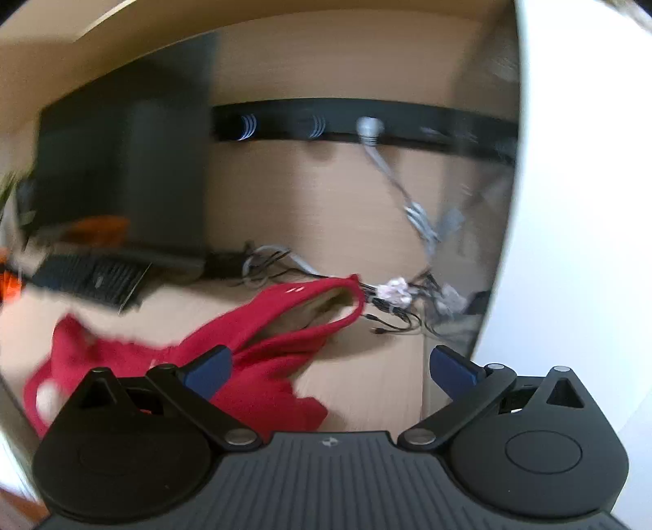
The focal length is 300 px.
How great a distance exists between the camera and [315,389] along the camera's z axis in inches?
14.07

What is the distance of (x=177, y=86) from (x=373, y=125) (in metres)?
0.346

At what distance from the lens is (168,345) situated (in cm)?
39.2

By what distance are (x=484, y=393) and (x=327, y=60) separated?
1.929 feet

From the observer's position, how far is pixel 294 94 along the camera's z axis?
20.09 inches

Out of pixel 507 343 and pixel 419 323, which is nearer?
pixel 507 343

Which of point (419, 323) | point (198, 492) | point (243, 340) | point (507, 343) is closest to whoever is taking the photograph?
point (198, 492)

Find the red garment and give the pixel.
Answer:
[253, 347]

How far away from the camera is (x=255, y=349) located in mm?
348

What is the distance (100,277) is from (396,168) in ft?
2.062

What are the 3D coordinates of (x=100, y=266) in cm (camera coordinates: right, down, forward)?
(-50.4, -1.3, 51.2)

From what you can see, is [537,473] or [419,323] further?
[419,323]

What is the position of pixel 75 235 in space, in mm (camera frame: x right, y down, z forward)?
(-610, -87, 522)

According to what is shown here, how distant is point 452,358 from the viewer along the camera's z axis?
0.355ft

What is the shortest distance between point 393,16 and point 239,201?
1.612 ft

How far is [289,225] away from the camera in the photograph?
0.616m

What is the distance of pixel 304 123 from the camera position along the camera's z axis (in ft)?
1.694

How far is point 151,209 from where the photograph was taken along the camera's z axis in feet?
1.558
